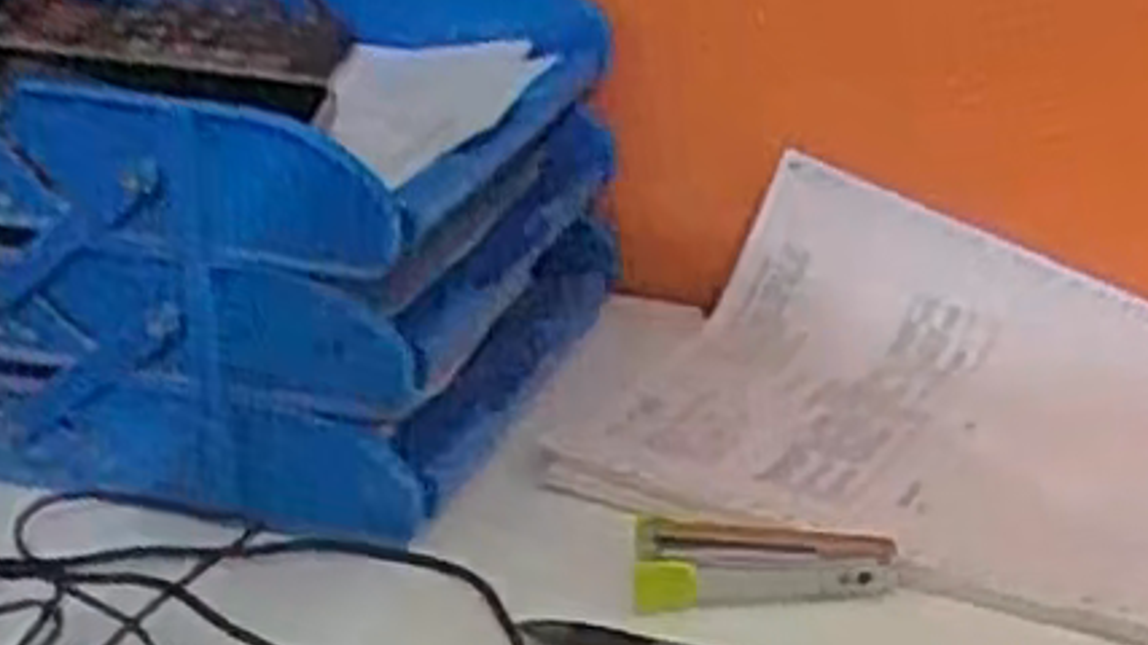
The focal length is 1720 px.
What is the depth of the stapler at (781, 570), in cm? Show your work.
Edge pixels: (634, 564), (896, 564)
Actual size ≈ 9.2 cm
Size in pixels = 896 − 634 = 262 px
Depth = focal length × actual size / size in pixels = 1720 × 9.2 / 262 = 60.4 cm
